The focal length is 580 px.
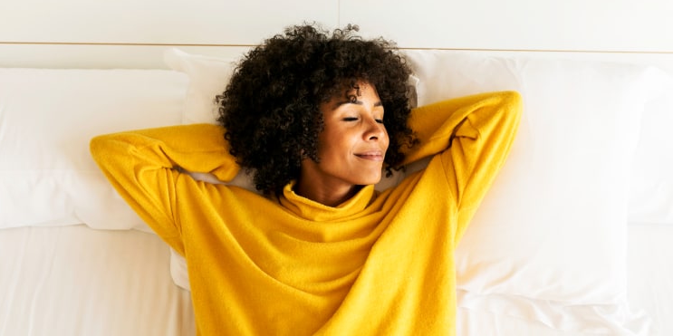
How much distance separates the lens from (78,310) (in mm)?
1223

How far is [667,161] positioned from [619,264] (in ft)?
1.12

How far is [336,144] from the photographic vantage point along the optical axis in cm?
117

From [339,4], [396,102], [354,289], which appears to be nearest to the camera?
[354,289]

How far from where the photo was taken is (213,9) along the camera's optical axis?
5.05ft

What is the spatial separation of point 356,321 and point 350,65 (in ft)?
1.71

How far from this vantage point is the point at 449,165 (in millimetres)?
1190

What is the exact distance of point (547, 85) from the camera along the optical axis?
3.97 ft

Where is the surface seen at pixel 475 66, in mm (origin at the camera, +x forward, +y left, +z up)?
(1289, -309, 226)

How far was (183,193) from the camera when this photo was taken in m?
1.22

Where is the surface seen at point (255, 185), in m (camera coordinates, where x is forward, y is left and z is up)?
(1.30, 0.18, -0.04)

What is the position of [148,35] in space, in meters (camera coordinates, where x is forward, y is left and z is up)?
(1.56, 0.51, 0.36)

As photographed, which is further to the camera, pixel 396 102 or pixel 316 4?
pixel 316 4

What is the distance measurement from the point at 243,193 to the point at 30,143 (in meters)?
0.50

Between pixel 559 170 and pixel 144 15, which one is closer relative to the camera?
pixel 559 170

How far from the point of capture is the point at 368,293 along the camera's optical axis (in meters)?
1.09

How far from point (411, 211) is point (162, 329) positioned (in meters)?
0.57

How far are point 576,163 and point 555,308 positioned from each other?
310 millimetres

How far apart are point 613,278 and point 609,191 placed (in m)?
0.18

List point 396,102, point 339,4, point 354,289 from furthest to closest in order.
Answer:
point 339,4, point 396,102, point 354,289

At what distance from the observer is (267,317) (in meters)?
1.09

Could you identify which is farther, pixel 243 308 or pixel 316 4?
pixel 316 4

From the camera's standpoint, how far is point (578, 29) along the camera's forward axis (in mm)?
1517
